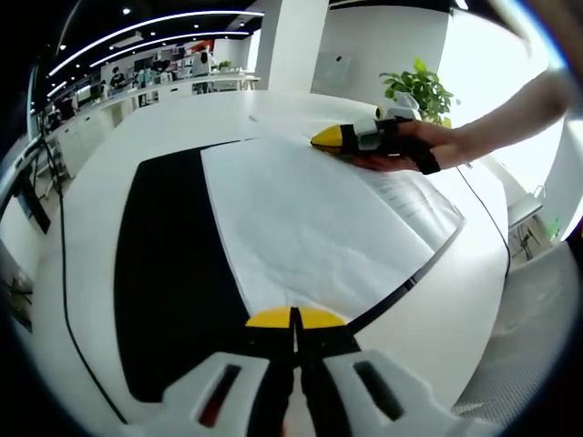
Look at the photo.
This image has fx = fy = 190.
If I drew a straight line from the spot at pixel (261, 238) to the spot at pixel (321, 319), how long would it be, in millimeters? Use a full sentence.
A string stretched from the spot at pixel (261, 238) to the spot at pixel (321, 319) would measure 93 millimeters.

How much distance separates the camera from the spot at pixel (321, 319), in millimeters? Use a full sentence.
The spot at pixel (321, 319) is at a depth of 89 millimeters.

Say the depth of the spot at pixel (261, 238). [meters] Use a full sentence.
In this image, the depth of the spot at pixel (261, 238) is roughly 0.164 meters.

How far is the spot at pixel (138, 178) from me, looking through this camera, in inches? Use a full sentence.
In this image, the depth of the spot at pixel (138, 178) is roughly 8.0 inches.

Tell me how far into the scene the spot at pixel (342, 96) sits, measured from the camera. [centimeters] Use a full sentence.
The camera sees the spot at pixel (342, 96) at a depth of 269.3 centimeters.

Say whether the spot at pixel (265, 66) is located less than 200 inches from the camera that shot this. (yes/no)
Yes.

